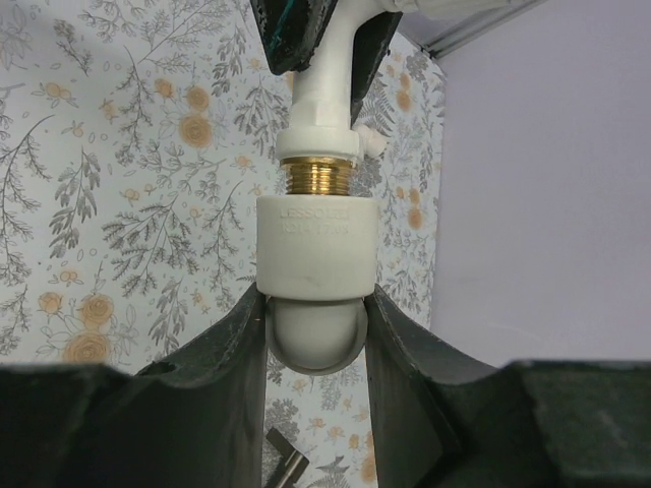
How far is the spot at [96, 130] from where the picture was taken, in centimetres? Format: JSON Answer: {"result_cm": 39.4}
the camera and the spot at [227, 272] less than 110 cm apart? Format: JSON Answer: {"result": true}
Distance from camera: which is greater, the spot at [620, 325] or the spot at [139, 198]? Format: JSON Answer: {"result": "spot at [620, 325]"}
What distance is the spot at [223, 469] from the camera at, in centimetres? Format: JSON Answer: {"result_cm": 7.2}
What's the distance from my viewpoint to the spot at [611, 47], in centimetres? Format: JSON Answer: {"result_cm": 58.2}
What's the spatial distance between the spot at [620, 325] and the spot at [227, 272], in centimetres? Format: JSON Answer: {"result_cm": 49.8}
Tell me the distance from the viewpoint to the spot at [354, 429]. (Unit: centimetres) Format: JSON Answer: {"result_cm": 57.1}
